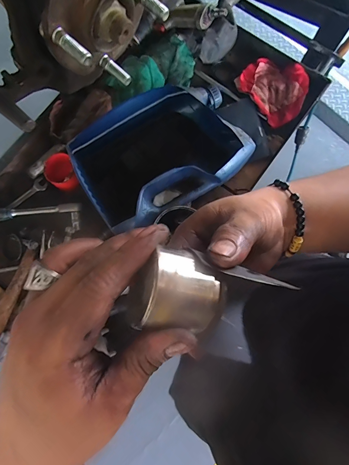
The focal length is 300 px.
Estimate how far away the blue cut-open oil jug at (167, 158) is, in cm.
59.0
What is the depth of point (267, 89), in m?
0.64
